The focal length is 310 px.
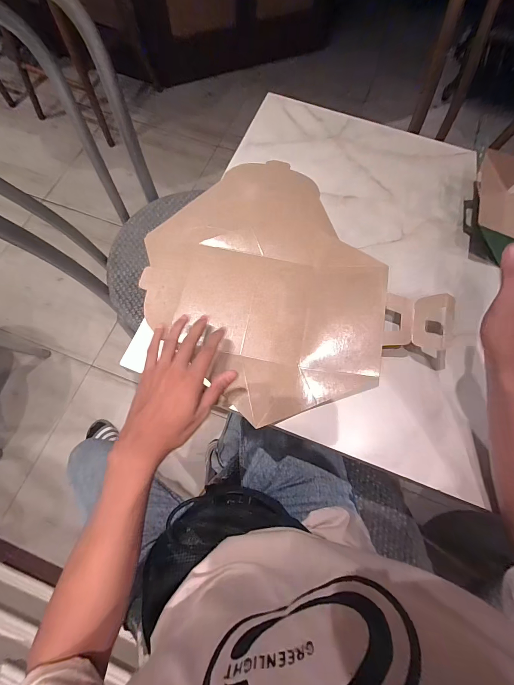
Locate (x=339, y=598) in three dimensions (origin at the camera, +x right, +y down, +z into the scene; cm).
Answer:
(7.0, 21.8, 26.2)

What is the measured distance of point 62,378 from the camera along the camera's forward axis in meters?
1.115

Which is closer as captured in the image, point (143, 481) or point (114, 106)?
point (143, 481)

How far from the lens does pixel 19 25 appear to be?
495 millimetres

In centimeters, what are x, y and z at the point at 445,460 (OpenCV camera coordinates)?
(23.7, 14.9, 38.8)

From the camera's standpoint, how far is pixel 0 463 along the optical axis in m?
1.010

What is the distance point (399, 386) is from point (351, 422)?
8.6 centimetres

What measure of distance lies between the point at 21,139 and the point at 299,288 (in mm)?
1740

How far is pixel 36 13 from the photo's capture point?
50.43 inches

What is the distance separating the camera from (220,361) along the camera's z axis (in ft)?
1.380

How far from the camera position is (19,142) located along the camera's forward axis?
4.626ft

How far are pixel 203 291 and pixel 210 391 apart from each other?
169 millimetres

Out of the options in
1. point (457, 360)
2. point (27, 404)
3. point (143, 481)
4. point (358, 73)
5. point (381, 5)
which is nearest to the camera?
point (143, 481)

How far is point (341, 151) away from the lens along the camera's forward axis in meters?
0.559

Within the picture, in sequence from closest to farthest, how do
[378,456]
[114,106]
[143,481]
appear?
[143,481]
[378,456]
[114,106]

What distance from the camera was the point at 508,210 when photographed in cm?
52.4

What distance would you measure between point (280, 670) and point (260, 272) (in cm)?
42.2

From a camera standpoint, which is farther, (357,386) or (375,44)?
(375,44)

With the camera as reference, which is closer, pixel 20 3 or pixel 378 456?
pixel 378 456

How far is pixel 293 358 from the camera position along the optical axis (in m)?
0.426

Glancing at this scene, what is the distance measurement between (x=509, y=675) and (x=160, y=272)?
0.501 m

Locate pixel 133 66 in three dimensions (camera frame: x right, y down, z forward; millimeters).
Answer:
(-601, -1343, 1499)

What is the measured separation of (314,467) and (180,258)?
15.48 inches
